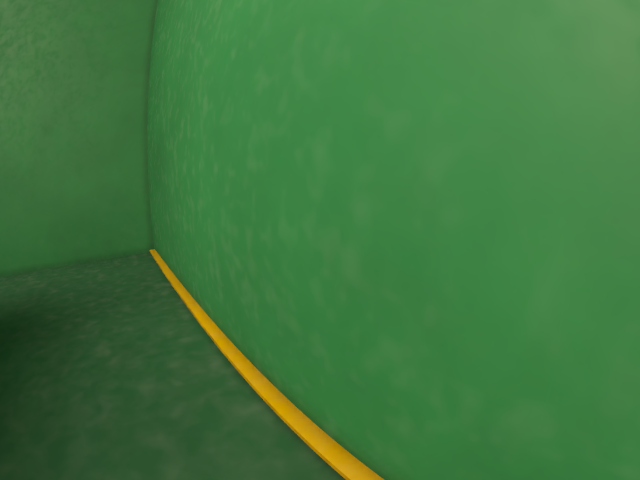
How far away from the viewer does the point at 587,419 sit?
12.7 cm

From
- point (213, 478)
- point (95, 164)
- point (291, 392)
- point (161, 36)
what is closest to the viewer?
point (213, 478)

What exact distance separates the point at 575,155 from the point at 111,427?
635mm

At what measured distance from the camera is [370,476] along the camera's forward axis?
0.31 meters

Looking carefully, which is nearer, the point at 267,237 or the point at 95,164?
the point at 267,237

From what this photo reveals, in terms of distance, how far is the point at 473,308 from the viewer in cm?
20.1

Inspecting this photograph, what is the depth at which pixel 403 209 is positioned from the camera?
0.791 feet

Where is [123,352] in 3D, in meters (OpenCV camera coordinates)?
(-0.447, 0.256, 0.580)

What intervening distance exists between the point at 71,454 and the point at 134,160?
147.2 centimetres

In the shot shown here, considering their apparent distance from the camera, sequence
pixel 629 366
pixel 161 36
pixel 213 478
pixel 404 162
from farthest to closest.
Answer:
pixel 161 36
pixel 213 478
pixel 404 162
pixel 629 366

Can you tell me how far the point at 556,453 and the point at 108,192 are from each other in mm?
1787

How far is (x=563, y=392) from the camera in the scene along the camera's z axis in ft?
0.47

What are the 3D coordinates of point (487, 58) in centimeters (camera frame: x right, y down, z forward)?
(11.0, -11.9, 16.1)

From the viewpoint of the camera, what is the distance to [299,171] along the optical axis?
1.139 feet

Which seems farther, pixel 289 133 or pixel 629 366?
pixel 289 133

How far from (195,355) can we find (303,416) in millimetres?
301

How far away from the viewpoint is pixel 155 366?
546 millimetres

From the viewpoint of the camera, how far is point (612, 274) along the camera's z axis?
120 mm

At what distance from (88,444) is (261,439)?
0.914 feet

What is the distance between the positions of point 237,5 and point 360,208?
45.5 centimetres

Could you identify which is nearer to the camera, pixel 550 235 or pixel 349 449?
pixel 550 235

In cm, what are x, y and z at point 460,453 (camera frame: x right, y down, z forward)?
(12.5, 19.0, 21.3)

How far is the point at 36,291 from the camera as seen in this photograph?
87.4 centimetres
